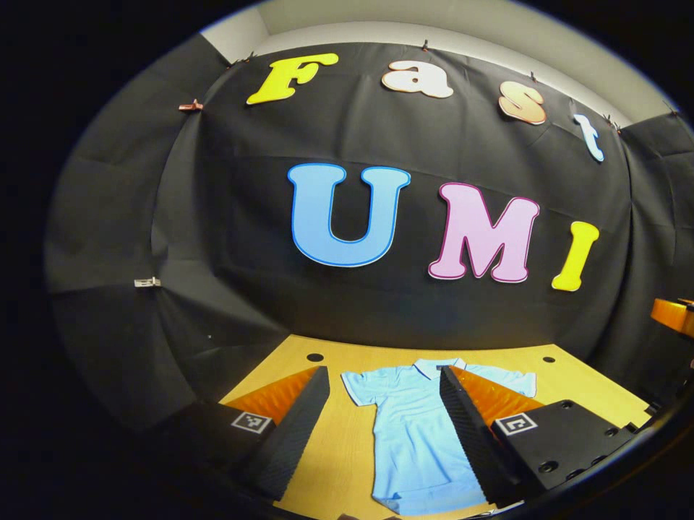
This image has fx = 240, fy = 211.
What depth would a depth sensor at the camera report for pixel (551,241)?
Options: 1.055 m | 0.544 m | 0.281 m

0.544 m

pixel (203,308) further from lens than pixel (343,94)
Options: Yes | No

Yes

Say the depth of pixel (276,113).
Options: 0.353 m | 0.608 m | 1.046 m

0.608 m

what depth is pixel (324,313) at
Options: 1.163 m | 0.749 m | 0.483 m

0.749 m

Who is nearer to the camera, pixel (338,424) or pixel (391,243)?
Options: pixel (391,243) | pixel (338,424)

pixel (338,424)

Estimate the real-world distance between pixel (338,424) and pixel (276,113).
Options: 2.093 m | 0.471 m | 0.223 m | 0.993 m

0.993 m

